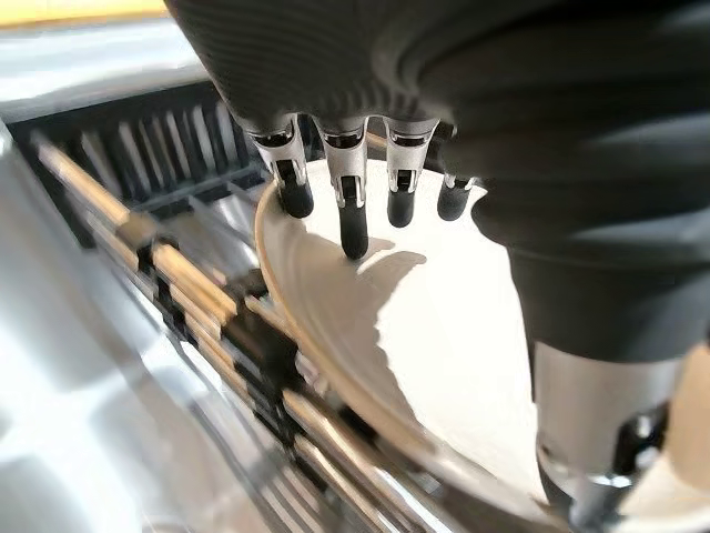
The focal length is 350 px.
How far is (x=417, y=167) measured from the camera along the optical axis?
0.472 ft

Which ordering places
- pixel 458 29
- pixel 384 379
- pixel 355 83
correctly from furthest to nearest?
pixel 384 379
pixel 355 83
pixel 458 29

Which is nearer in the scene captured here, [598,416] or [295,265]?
[598,416]

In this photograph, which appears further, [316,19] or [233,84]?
[233,84]

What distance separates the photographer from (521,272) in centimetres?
6.6

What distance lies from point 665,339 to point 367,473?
0.097 metres

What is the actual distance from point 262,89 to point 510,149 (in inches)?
2.28

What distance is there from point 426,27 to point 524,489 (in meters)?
0.121

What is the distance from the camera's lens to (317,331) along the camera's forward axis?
0.463 ft

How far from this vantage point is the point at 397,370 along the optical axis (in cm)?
14.7

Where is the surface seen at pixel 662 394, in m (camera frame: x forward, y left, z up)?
(0.062, -0.054, -0.019)

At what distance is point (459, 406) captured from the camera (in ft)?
0.464

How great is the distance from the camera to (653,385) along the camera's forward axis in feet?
0.200

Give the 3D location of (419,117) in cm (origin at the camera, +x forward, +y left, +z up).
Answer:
(8.1, -1.4, 4.0)

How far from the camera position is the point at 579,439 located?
0.072 meters

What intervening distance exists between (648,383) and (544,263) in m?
0.028

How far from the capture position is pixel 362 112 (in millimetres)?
82

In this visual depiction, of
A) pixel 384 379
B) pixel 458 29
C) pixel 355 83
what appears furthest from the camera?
pixel 384 379

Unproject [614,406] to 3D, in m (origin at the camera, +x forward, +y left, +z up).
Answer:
(0.065, -0.047, -0.022)

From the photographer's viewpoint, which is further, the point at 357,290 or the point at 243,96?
the point at 357,290

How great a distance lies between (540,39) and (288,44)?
0.044m

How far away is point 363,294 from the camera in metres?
0.171

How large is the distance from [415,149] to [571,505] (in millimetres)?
121
